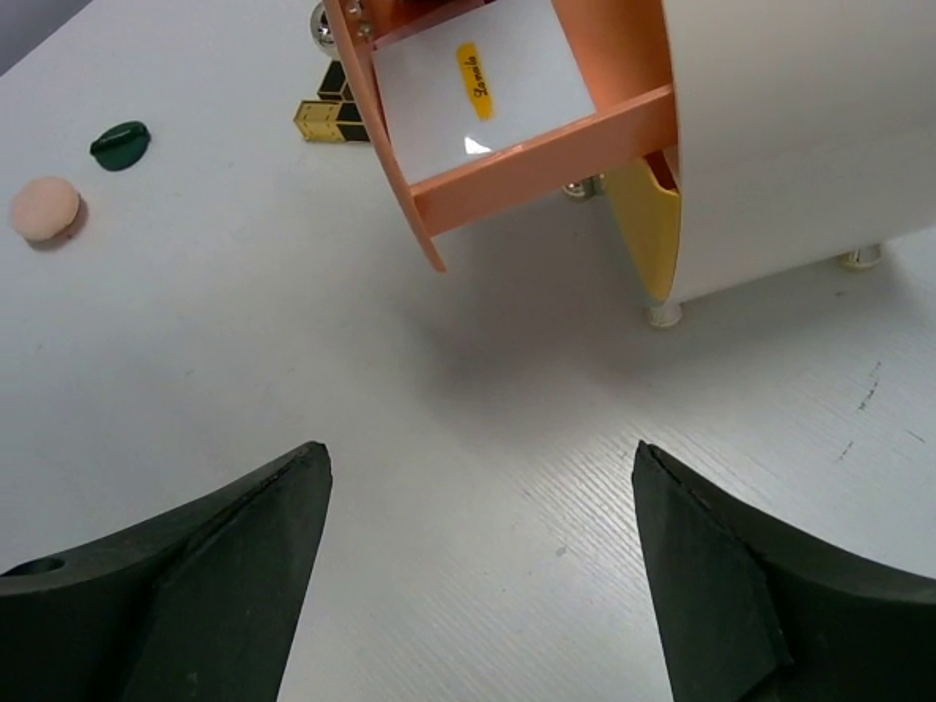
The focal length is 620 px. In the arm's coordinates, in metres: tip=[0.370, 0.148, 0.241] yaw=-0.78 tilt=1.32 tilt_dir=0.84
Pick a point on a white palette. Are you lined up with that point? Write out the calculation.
White palette: pixel (437, 130)
Spot straight below the gripper: (563, 581)
Offset right in the image ≈ -0.024 m
Offset up in the image ≈ 0.135 m
Image right, in the arm's axes = (cos(yaw), sin(yaw)) = (cos(-0.78), sin(-0.78)) = (0.711, -0.703)
Image up, in the arm's axes = (-sin(yaw), cos(yaw)) = (0.703, 0.711)
Move = offset right × image right + offset up × image up = -0.024 × (0.711, -0.703) + 0.135 × (0.703, 0.711) = (0.078, 0.113) m
Goal = tip + move = (0.370, 0.148) + (0.078, 0.113) = (0.448, 0.261) m
Distance to move = √(0.078² + 0.113²) = 0.137 m
Lined up (within 0.02 m)? 0.137 ≥ 0.02, so no
